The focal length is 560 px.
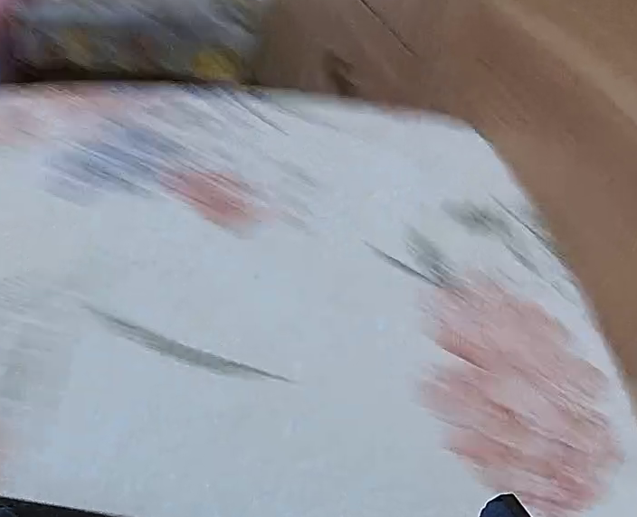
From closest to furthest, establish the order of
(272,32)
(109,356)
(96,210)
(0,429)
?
(0,429)
(109,356)
(96,210)
(272,32)

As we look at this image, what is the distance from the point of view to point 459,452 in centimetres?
17.2

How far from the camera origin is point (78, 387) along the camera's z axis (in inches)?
6.39

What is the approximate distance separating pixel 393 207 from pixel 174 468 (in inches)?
6.47

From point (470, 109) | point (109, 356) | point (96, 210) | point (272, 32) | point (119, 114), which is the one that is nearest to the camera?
point (109, 356)

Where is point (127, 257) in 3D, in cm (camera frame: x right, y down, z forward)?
(-7.4, -0.2, 20.9)

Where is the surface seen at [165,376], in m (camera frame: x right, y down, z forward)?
(-0.049, 0.037, 0.173)

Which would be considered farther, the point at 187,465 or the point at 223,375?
the point at 223,375

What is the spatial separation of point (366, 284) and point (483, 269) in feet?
0.20

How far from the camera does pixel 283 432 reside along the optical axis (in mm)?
166

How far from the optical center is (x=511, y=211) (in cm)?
29.0

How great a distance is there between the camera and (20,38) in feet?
3.65

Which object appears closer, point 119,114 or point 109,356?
point 109,356

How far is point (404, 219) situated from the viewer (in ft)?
0.86

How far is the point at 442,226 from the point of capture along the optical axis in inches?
10.38

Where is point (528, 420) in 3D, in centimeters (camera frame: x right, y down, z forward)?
(7.8, 5.6, 18.8)

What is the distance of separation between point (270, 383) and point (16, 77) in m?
1.29

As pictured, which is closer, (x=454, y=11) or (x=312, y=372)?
(x=312, y=372)

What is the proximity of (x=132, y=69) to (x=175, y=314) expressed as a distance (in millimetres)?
1195

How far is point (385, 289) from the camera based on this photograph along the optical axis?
8.78 inches

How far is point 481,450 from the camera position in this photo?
0.574ft

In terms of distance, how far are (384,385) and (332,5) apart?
71.6 centimetres

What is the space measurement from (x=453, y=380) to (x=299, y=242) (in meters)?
0.09
